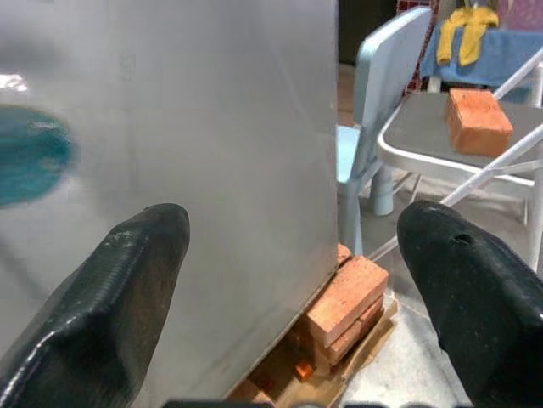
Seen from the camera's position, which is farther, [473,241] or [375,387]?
[375,387]

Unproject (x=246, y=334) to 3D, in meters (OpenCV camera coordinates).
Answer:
(-0.044, 0.212, 0.559)

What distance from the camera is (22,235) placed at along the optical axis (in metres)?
0.260

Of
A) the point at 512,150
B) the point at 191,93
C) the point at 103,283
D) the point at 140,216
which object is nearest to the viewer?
the point at 103,283

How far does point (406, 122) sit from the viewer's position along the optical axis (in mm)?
864

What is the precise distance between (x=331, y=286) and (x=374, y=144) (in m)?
0.390

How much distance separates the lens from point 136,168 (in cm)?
30.9

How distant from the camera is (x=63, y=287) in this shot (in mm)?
62

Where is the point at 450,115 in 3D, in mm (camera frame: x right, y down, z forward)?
(421, -208, 816)

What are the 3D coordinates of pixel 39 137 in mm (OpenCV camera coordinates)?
(-167, -47, 246)

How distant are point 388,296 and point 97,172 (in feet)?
2.856

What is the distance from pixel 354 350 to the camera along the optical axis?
0.788 meters

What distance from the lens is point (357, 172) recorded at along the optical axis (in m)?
0.906

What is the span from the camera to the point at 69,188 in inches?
10.73

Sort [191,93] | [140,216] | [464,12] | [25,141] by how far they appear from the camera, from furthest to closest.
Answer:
[464,12]
[191,93]
[25,141]
[140,216]

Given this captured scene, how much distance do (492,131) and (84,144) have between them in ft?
2.418

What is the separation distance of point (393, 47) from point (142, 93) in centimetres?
61.2

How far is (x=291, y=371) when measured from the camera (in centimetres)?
82.7

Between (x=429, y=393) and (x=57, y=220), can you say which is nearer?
(x=57, y=220)

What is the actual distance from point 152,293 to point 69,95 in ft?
0.776

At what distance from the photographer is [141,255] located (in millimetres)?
68

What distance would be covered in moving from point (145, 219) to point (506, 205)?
1387 millimetres

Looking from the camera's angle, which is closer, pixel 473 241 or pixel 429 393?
pixel 473 241
